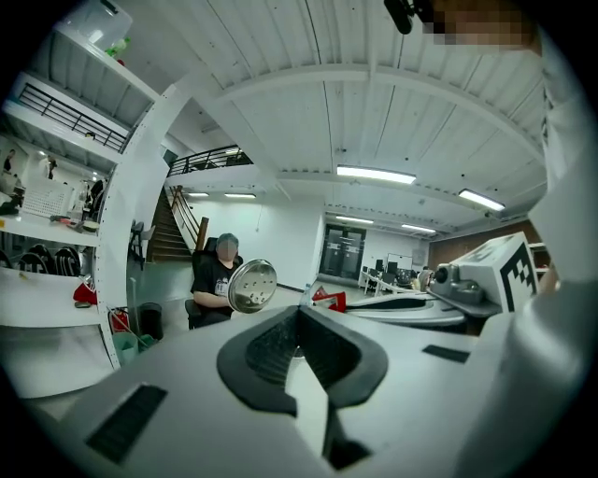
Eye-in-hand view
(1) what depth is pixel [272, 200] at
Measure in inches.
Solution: 173.1 in
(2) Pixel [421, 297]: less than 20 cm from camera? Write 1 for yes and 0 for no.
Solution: 1
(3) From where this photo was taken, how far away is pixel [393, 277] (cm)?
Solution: 264.4 cm
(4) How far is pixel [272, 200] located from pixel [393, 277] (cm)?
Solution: 395.9 cm
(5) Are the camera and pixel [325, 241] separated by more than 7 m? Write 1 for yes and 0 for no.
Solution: 0
